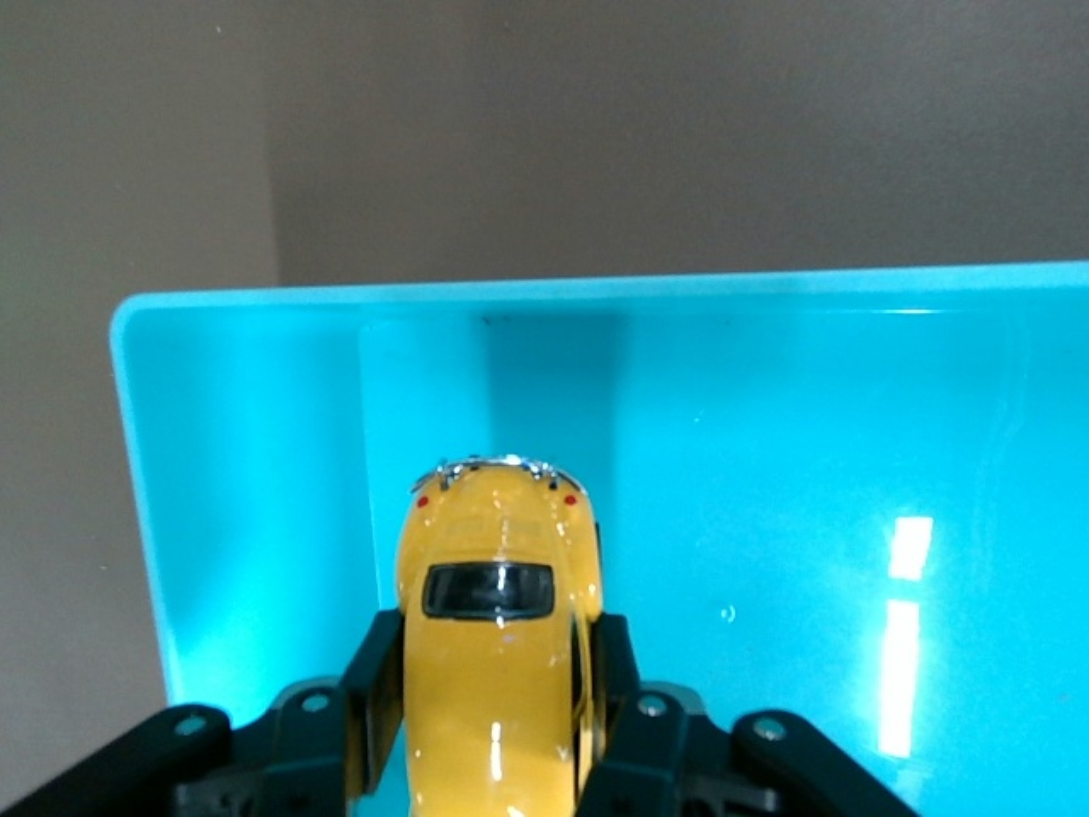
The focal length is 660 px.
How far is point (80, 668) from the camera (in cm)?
37.3
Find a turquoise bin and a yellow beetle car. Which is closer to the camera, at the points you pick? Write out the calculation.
Turquoise bin: at (829, 463), depth ~ 21.7 cm
Yellow beetle car: at (497, 560), depth ~ 13.7 cm
Compare the depths: 13.7 < 21.7
Closer: yellow beetle car
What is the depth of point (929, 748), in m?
0.223
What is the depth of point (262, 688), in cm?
23.4
